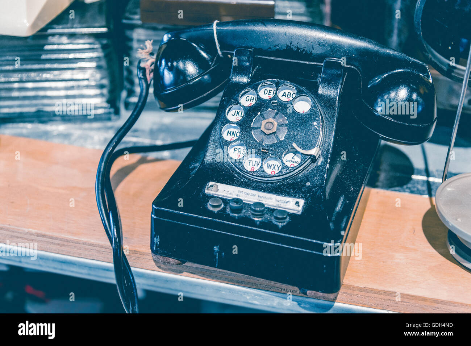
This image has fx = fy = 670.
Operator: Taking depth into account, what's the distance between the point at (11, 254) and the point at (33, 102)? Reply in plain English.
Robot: The actual distance between the point at (11, 254) and the point at (33, 102) is close to 20.2cm.
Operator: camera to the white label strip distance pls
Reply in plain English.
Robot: From where the picture was taken, the white label strip is about 47.6cm away.
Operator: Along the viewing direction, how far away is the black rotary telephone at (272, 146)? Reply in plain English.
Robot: Measured from the camera, the black rotary telephone at (272, 146) is 50.0cm away.
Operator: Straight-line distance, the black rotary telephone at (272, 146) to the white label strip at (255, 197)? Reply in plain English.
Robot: distance from the black rotary telephone at (272, 146) to the white label strip at (255, 197) is roughly 4.6cm
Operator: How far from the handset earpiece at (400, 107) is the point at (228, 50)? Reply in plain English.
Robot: The distance of the point at (228, 50) from the handset earpiece at (400, 107) is about 14.5cm.
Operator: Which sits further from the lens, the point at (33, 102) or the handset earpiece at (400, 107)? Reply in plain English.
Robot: Between the handset earpiece at (400, 107) and the point at (33, 102), the more distant from the lens is the point at (33, 102).
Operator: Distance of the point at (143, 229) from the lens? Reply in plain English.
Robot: The point at (143, 229) is at a depth of 52.2cm.
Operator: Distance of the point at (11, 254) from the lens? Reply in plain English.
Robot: The camera sees the point at (11, 254) at a depth of 51.7cm.
